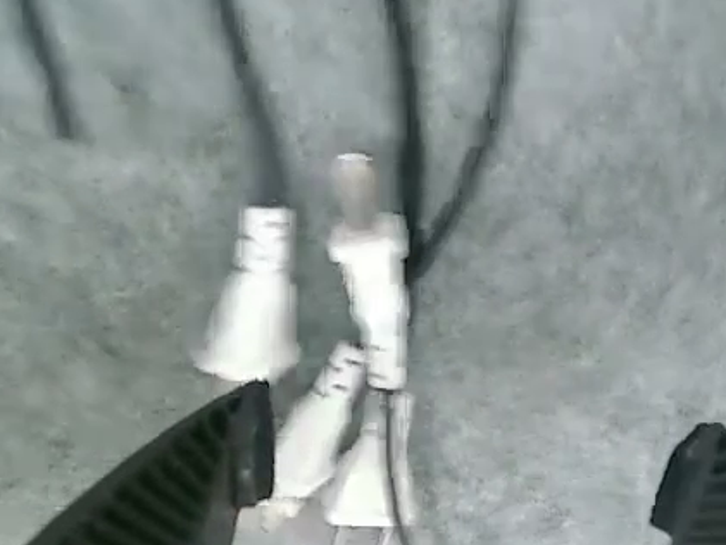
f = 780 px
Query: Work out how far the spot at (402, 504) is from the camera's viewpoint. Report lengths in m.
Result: 0.207 m
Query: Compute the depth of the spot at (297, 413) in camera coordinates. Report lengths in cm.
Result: 19.5 cm
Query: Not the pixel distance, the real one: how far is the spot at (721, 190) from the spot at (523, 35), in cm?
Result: 7.3 cm
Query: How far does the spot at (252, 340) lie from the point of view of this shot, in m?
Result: 0.177 m
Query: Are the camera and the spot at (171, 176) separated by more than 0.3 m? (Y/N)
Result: N
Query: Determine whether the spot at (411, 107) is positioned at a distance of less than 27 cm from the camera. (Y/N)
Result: Y
